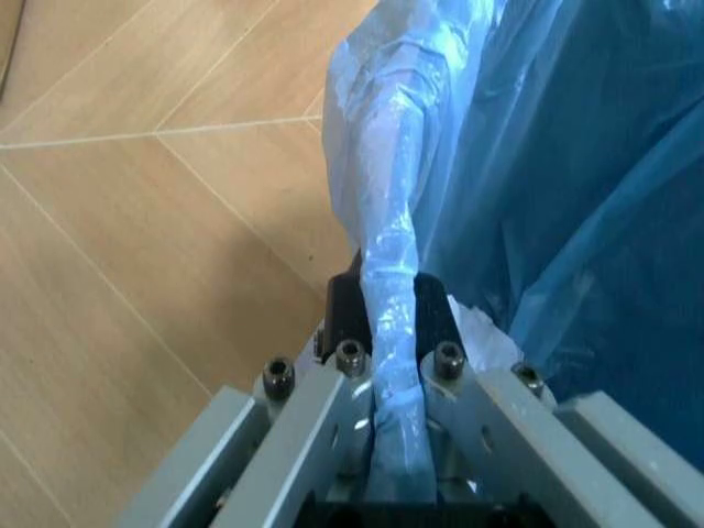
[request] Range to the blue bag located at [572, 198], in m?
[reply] I'd say 0.213m.
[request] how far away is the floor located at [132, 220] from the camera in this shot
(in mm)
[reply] Estimated at 432mm.
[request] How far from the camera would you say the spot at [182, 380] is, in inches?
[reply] The camera is 15.1in from the spot at [182, 380].
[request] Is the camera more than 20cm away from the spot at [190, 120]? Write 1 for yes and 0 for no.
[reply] 1
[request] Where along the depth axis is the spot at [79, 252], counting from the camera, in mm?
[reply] The depth is 414mm.
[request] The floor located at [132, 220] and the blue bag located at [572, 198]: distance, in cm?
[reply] ~45.7cm
